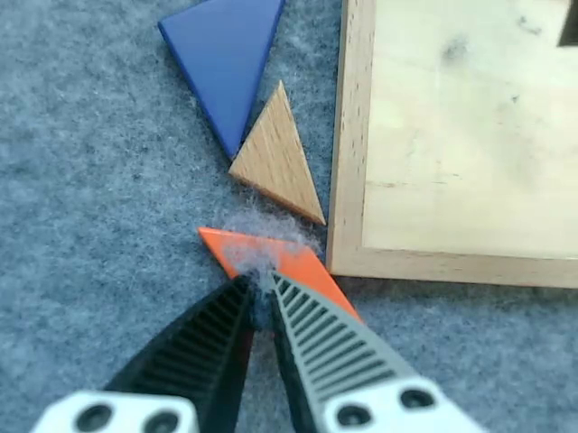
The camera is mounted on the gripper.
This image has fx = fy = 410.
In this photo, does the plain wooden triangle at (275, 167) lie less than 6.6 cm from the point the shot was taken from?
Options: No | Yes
No
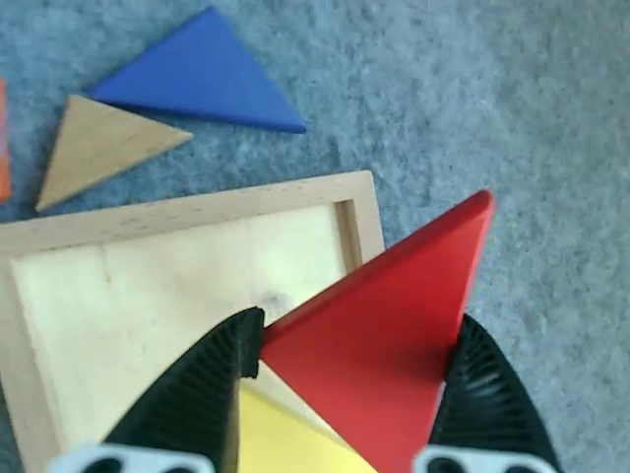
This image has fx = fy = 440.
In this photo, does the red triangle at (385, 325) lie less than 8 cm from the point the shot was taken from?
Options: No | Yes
No
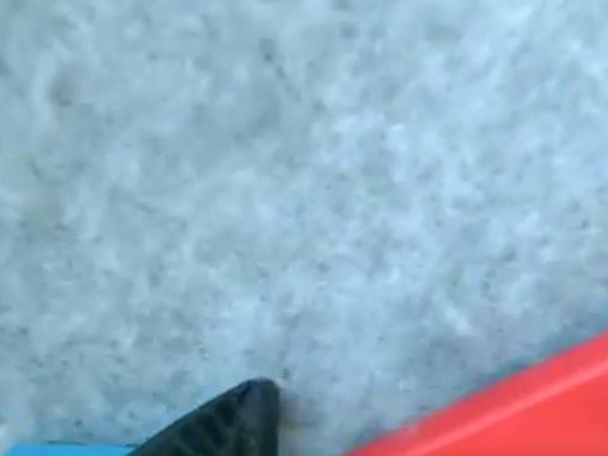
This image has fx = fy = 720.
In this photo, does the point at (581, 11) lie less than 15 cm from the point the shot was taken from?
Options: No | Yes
Yes
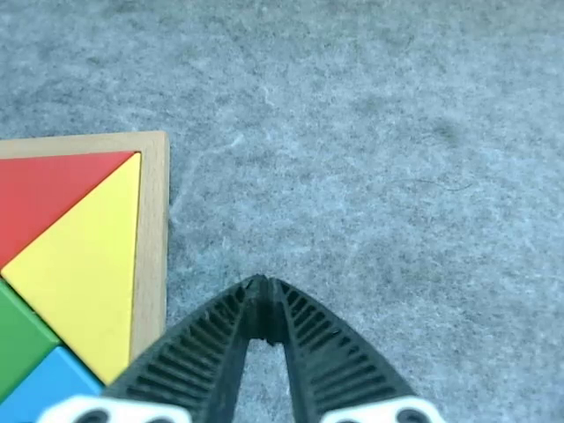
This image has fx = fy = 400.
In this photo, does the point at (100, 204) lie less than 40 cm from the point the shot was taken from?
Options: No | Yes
Yes
